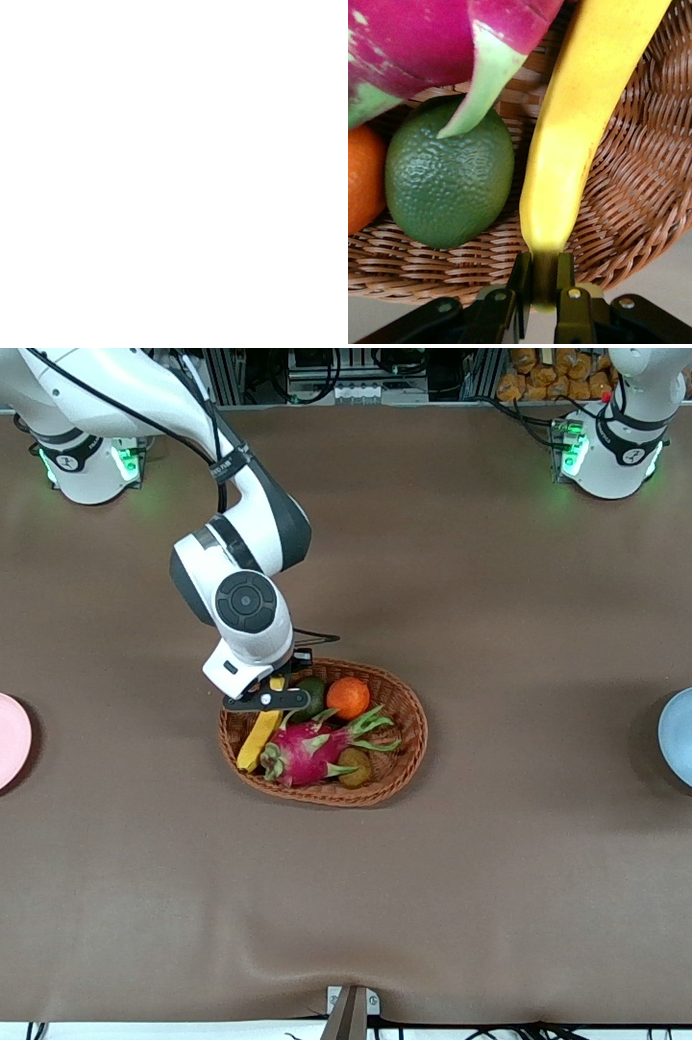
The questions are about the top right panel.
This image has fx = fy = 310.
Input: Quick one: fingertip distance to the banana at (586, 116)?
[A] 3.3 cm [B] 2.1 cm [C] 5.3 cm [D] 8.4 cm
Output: [D]
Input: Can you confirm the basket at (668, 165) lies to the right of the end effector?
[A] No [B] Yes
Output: [B]
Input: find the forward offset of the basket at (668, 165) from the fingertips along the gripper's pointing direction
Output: 0.7 cm
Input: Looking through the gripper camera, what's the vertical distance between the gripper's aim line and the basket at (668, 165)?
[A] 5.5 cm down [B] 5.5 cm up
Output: [B]
